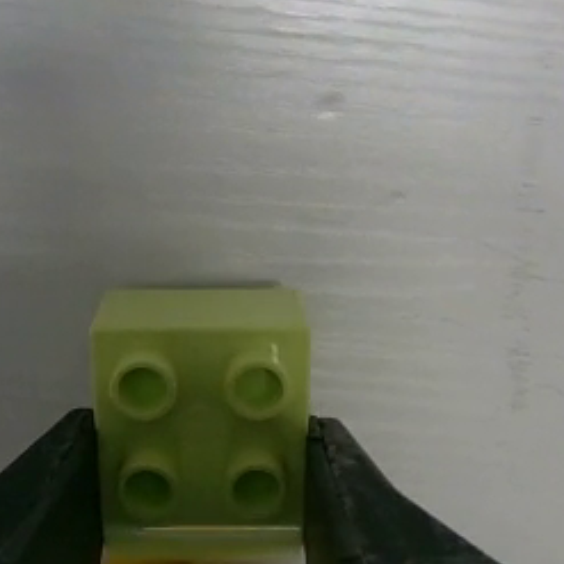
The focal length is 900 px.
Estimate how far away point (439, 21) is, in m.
0.139
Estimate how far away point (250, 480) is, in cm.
13.7
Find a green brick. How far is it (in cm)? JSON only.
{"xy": [202, 371], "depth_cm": 13.1}
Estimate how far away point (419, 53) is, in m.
0.141
